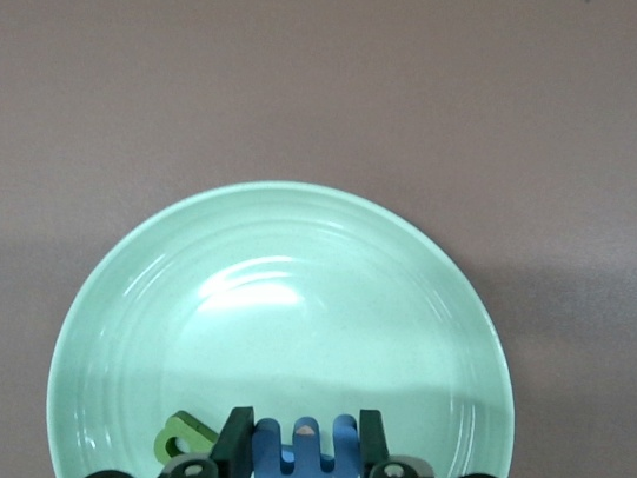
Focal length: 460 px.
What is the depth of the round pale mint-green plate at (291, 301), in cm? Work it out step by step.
Physical span ≈ 18.4 cm
Edge pixels: (60, 335), (495, 331)
Span in the image = √((495 - 60)² + (335 - 331)²) = 435 px
Depth = focal length · physical span / span in the image = 460 · 18.4 / 435 = 19.5 cm
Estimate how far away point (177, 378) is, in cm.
21.7
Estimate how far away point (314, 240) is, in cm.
20.8
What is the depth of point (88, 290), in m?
0.196
